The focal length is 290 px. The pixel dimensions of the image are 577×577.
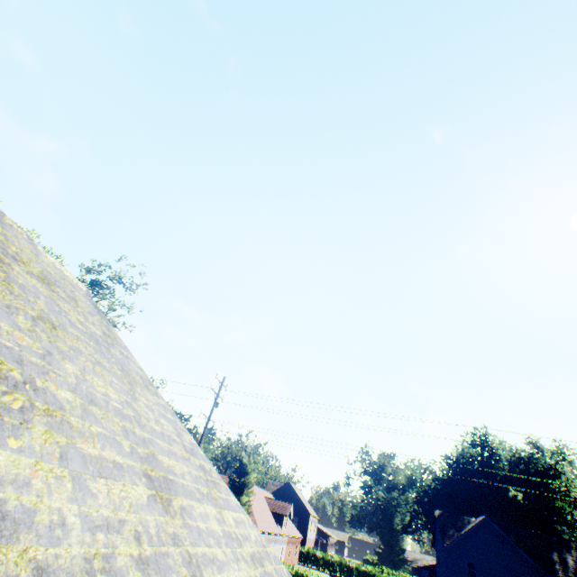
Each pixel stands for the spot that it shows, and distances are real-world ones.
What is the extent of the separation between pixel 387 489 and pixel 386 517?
711 cm

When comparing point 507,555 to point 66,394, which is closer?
point 66,394

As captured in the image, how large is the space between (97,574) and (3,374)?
197cm

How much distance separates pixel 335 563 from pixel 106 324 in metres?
62.3

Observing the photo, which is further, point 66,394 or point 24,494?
point 66,394

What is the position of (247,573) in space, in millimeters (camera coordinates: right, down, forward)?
(-664, 4621, 4672)

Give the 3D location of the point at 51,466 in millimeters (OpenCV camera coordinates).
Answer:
(-2124, 1598, 2590)

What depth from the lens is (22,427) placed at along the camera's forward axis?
102 inches

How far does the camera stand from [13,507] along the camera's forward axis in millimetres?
2057

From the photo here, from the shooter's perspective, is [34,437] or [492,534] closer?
[34,437]

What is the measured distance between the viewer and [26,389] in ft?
9.66

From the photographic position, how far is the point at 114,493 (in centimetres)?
310

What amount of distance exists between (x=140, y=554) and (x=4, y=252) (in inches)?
182

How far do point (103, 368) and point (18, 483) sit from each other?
2.94 m

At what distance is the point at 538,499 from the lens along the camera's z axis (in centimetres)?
4619

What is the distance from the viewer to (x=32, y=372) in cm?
321

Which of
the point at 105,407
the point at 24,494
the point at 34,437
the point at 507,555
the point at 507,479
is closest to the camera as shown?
the point at 24,494

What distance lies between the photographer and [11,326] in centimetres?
340

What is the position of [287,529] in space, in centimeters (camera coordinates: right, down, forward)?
(-20, 3498, 4184)

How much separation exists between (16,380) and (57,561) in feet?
5.62

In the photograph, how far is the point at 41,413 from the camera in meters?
2.91

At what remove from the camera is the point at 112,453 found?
3.54 metres

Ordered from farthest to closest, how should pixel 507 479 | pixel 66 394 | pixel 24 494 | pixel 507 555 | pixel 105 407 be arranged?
pixel 507 479, pixel 507 555, pixel 105 407, pixel 66 394, pixel 24 494
